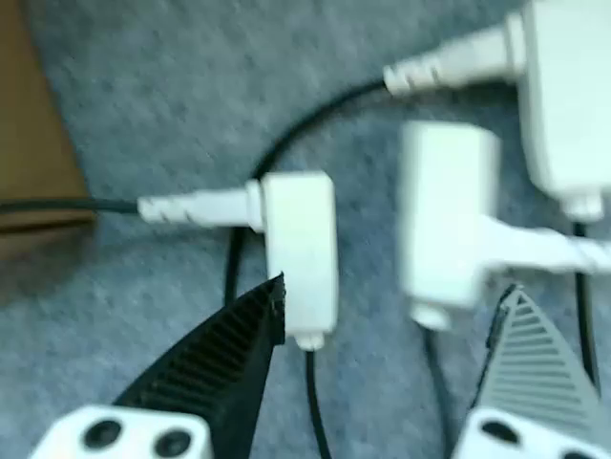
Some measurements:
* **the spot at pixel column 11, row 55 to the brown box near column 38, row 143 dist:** 33 millimetres
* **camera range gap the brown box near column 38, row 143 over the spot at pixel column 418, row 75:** 28 millimetres
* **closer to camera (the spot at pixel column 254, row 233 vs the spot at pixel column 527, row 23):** the spot at pixel column 527, row 23
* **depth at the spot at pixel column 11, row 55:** 152 millimetres
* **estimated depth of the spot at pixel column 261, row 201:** 127 millimetres
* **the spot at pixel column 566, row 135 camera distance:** 110 millimetres
